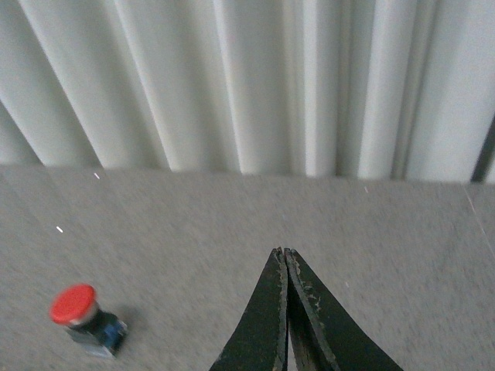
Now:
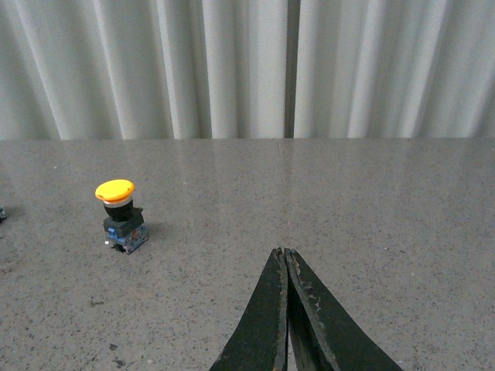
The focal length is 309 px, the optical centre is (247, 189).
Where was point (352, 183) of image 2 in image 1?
out of view
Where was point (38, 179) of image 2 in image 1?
[155, 252]
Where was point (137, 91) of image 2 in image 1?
[265, 118]
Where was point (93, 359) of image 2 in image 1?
out of view
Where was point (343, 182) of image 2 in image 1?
out of view
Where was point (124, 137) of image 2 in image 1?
[245, 172]
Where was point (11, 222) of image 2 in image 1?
[133, 344]
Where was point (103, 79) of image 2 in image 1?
[222, 102]
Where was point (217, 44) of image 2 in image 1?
[393, 52]
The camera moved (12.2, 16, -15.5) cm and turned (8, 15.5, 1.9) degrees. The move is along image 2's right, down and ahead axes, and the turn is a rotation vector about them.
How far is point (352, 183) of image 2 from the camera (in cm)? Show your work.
Same point in image 1: out of view, so can't triangulate
Depth by eye ≈ 48.3 cm
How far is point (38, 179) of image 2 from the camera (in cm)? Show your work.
Same point in image 1: (155, 252)
Lens distortion: small
Without the rotation = (155, 252) rotated by (-8, -15.5, -1.9) degrees = (50, 316)
Shift in y = 316 − 179 = 137 px
Pixels from centre = 316 − 189 = 127 px
Depth = (focal length × move down − pixels from centre × move ahead) / shift = (309 × 16 − 127 × (-15.5)) / 137 = (4944 − (-1968.5)) / 137 = 6912.5 / 137 = 50.5 cm
